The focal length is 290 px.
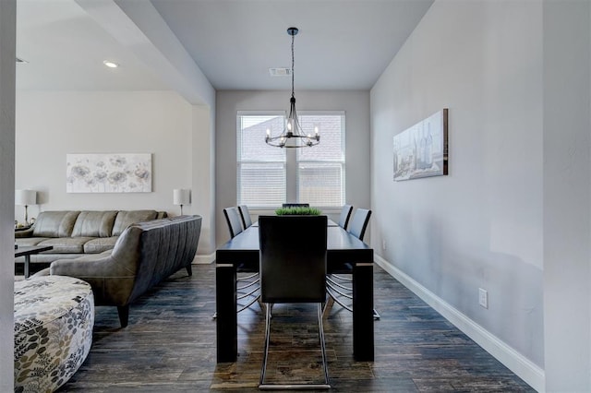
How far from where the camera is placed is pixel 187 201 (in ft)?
15.3

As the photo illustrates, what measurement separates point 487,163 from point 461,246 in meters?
0.70

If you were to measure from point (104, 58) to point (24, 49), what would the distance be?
81 centimetres

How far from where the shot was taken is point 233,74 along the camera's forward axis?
4.34 meters

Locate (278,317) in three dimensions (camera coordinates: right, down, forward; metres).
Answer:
(-0.15, 1.07, 2.58)

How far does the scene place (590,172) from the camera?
0.92m

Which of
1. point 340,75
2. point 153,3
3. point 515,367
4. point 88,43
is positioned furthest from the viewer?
point 340,75

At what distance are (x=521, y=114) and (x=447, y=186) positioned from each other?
895 millimetres

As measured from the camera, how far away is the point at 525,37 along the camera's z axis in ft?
5.45

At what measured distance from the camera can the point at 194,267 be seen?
4.43 m

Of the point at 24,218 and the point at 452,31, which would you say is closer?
the point at 452,31

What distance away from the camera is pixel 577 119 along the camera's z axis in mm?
938

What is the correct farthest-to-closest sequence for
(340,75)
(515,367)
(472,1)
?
(340,75)
(472,1)
(515,367)

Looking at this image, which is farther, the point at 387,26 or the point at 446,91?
the point at 387,26

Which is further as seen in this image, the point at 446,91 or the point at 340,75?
the point at 340,75

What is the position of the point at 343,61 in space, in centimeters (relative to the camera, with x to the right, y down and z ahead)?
(64, -181, 392)

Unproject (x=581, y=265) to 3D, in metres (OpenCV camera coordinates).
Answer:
(0.92, 0.22, 0.94)

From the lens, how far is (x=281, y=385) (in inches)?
64.7

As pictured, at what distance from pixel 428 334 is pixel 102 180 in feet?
16.9

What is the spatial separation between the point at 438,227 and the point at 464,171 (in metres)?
0.65

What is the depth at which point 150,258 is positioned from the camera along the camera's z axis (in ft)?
8.32

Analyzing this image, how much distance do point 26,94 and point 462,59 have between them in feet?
20.8

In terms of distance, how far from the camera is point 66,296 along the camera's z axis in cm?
187
